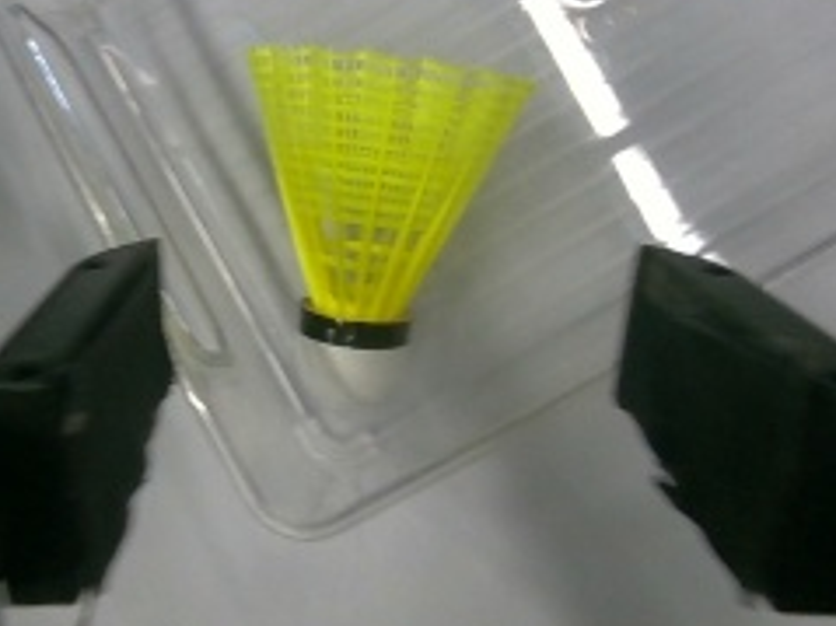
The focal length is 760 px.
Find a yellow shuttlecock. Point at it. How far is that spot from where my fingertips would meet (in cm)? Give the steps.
Where the fingertips would meet: pixel (377, 299), depth ≈ 11.2 cm
Yellow shuttlecock: pixel (383, 204), depth ≈ 16.3 cm
Ahead = object depth - fingertip depth = 16.3 - 11.2 = 5.1 cm
Right of the fingertips ≈ 0.5 cm
Down from the fingertips ≈ -1.7 cm
Straight-line distance = √(ahead² + right² + down²) = √(5.1² + 0.5² + (-1.7)²) = 5.4 cm
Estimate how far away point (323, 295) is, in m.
0.17
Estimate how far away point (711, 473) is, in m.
0.08
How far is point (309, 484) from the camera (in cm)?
19.9
